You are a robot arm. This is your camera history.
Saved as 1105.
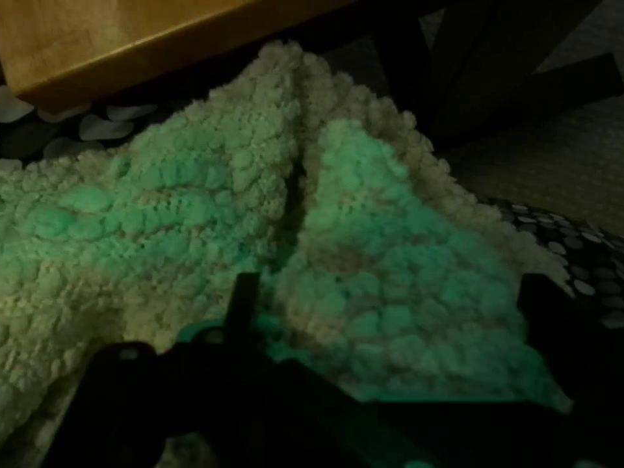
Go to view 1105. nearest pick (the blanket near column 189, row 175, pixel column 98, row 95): The blanket near column 189, row 175
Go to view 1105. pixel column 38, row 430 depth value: 169 millimetres
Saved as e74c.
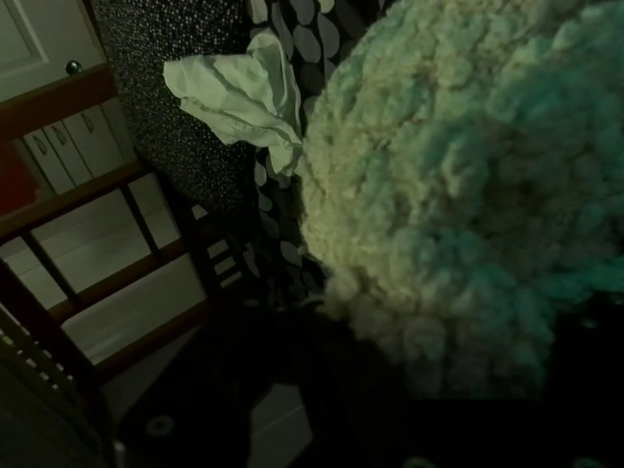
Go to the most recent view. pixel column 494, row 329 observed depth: 104 millimetres
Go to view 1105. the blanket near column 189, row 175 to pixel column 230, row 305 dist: 82 millimetres
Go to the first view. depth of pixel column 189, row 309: 178 millimetres
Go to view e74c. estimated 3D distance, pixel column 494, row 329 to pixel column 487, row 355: 6 millimetres
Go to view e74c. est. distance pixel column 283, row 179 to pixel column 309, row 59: 351 millimetres
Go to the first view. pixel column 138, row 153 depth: 204 millimetres
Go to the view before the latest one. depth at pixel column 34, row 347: 161 millimetres
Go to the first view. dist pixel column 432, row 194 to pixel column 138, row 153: 149 millimetres
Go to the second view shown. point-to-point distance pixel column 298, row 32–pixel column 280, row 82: 98 millimetres
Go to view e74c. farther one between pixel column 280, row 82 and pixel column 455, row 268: Pixel column 280, row 82
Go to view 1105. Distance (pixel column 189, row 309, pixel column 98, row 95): 131 millimetres
